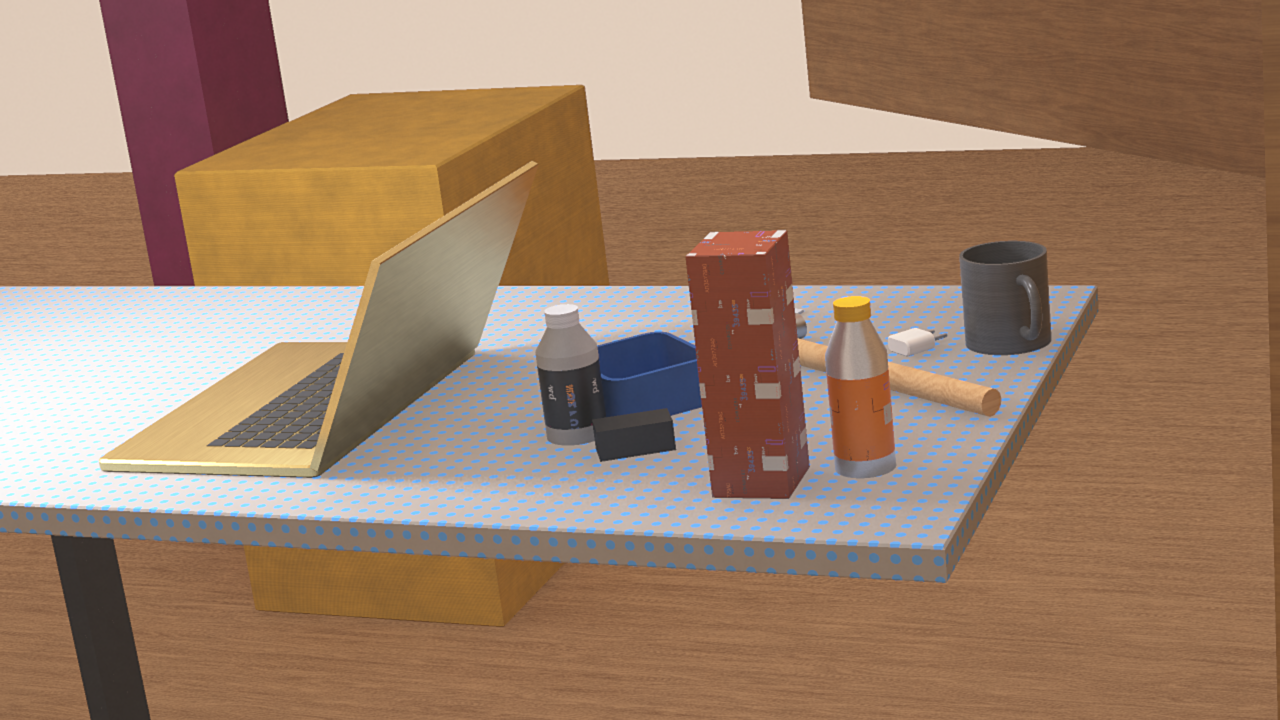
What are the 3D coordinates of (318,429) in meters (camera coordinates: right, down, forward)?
(-0.299, 0.065, 1.949)

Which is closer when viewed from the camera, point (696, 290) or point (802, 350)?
point (696, 290)

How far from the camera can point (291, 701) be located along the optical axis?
330.8 cm

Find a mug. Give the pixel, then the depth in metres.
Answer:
[1005,297], 1.946 metres

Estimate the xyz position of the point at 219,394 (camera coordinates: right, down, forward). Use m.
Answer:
(-0.418, 0.034, 2.087)

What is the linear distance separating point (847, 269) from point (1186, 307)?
0.924 metres

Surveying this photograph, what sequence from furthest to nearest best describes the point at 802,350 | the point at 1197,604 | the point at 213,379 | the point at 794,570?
the point at 1197,604, the point at 213,379, the point at 802,350, the point at 794,570

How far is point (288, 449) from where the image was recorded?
6.253ft

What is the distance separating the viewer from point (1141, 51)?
19.440ft

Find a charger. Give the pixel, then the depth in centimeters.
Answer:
(913,341), 198.9 centimeters

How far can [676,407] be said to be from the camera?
191.1cm

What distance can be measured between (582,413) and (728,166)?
15.452 ft

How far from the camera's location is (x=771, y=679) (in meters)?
3.192

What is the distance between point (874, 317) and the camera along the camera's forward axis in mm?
2122

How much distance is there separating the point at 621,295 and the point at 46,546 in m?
2.145

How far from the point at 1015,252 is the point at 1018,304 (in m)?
0.080

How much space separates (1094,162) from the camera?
6.029 meters

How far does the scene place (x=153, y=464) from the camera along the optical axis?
1917 mm
